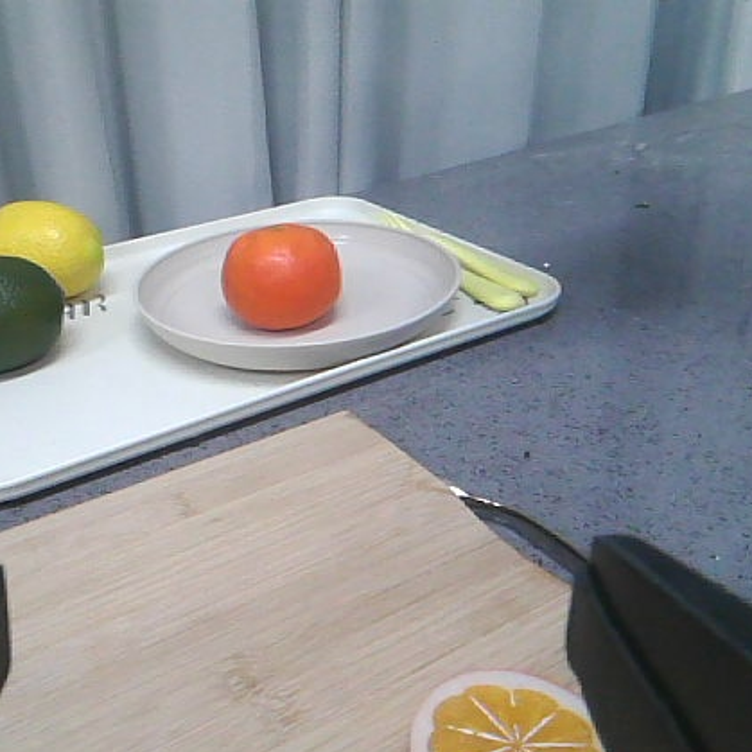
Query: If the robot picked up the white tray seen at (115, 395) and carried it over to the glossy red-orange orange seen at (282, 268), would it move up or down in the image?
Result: Up
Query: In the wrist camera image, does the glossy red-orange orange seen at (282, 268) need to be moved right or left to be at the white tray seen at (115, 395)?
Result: Left
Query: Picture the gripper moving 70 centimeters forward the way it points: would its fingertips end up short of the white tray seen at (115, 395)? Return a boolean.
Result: False
